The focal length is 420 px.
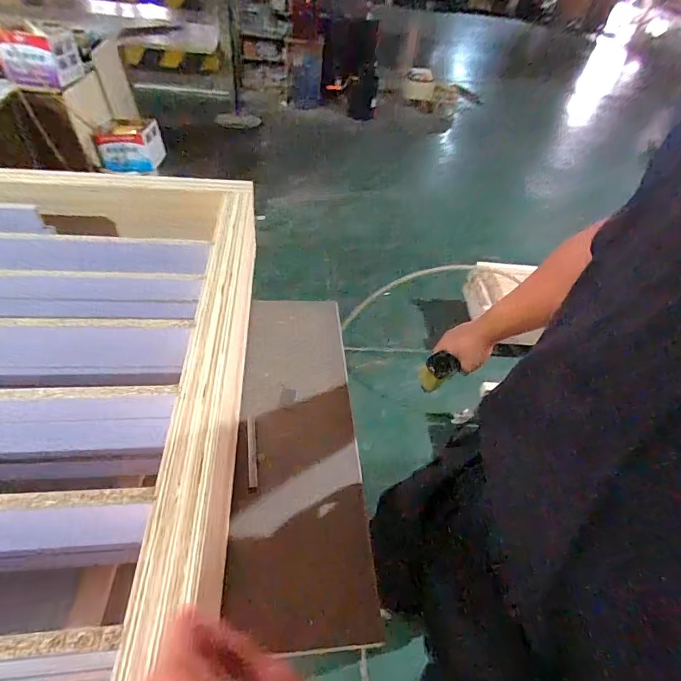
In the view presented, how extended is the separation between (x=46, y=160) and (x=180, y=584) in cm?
236.9

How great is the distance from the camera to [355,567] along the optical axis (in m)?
0.538

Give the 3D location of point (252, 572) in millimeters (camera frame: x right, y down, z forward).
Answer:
(-109, 290, 519)

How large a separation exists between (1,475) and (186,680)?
0.480 meters

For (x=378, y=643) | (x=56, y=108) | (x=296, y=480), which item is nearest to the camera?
(x=378, y=643)

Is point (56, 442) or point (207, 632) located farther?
point (56, 442)

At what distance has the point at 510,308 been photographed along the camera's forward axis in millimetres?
682

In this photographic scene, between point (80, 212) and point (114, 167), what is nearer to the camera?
point (80, 212)

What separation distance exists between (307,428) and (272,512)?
15.0 centimetres

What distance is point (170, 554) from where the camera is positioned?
0.356 meters

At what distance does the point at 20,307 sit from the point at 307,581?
0.567 m

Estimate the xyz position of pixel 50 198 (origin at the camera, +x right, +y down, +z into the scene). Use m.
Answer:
(-0.561, -0.275, 0.806)

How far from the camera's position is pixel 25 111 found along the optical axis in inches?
73.90

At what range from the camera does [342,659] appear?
1.527ft

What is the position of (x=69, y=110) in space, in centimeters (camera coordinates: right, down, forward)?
(-135.3, -114.7, 207.7)

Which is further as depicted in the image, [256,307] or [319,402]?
[256,307]

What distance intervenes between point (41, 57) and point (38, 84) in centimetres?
12.2

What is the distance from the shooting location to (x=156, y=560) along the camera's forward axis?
0.350 metres

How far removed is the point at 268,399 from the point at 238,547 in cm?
23.6

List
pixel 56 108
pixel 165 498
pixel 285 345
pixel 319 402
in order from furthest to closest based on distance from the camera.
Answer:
pixel 56 108 > pixel 285 345 > pixel 319 402 > pixel 165 498

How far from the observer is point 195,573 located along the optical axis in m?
0.353

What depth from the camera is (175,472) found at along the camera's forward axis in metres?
0.409

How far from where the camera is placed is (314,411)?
70.8 centimetres
